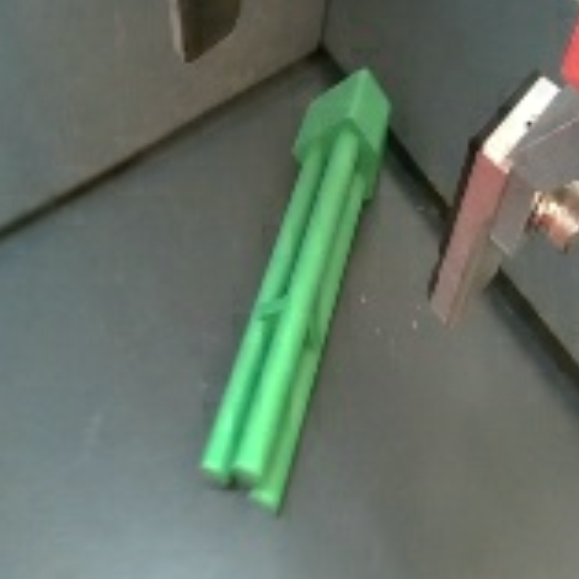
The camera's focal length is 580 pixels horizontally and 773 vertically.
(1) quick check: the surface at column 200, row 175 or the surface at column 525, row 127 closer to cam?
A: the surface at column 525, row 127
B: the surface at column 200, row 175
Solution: A
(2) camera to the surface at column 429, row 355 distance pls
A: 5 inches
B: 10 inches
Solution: B
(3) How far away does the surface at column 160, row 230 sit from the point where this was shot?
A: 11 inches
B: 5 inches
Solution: A
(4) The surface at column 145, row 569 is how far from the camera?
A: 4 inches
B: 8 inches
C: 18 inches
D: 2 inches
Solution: B
